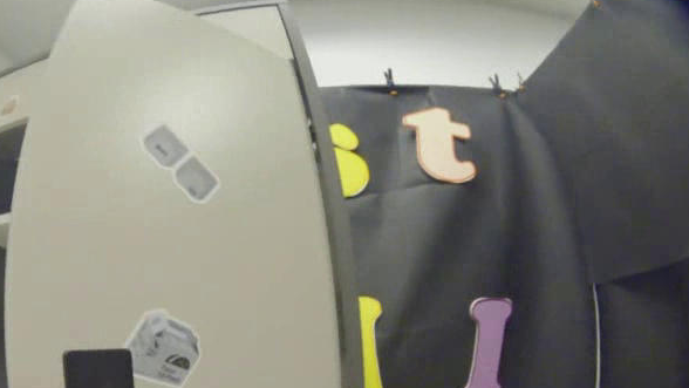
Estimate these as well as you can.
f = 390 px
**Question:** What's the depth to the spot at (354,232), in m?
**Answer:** ~0.848 m

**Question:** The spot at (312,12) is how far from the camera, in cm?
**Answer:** ~146.6 cm

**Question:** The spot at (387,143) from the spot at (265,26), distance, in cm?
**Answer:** ~57.5 cm

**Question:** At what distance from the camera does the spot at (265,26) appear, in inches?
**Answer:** ~18.1 in

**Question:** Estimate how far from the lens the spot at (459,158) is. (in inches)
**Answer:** ~38.0 in

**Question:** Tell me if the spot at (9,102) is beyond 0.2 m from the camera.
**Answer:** Yes

